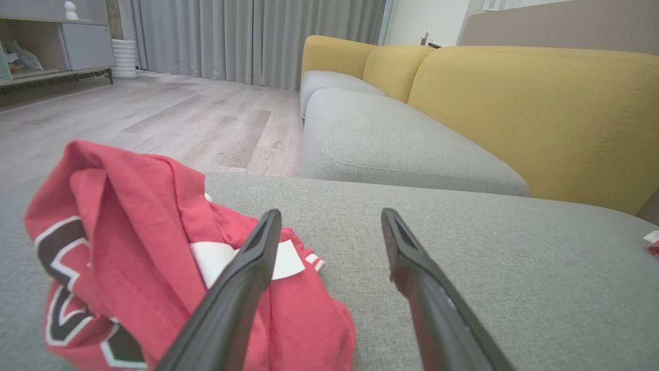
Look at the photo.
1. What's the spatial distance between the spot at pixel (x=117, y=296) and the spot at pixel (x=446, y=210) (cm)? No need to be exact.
Somewhere around 33 cm.
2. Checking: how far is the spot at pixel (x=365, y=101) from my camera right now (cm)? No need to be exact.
About 113 cm from the camera.
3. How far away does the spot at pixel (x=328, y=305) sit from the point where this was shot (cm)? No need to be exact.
I'd estimate 14 cm.
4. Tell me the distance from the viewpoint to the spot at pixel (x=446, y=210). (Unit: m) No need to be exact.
It's 0.32 m away.
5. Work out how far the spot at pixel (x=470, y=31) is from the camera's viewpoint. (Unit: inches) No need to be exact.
Around 59 in.
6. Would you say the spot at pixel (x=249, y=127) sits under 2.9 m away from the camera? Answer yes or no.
Yes.
